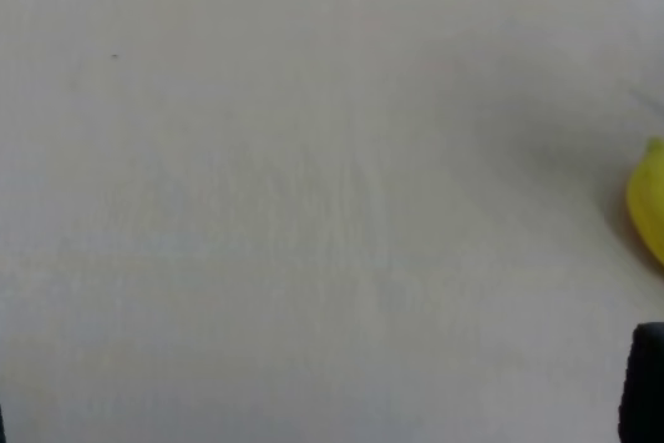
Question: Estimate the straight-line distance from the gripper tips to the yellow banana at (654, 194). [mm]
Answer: 321 millimetres

